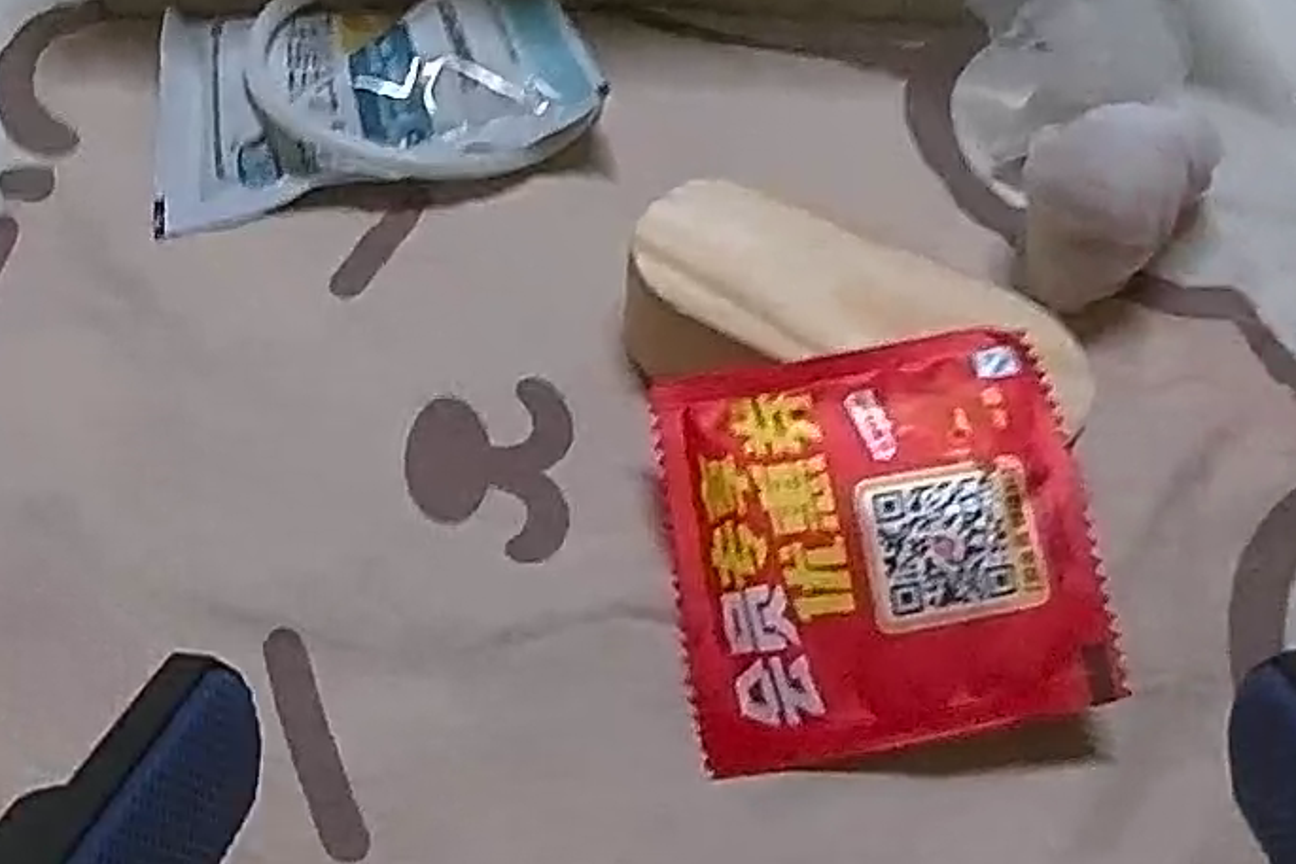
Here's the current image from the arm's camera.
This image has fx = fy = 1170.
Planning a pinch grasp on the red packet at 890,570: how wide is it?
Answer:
about 6.3 cm
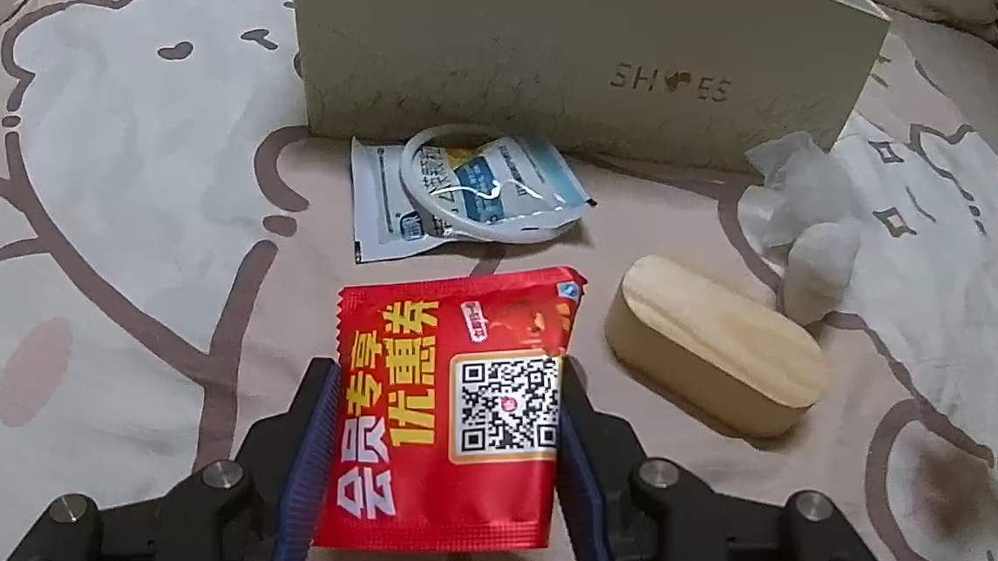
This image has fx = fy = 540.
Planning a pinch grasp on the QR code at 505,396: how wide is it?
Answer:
about 2.0 cm
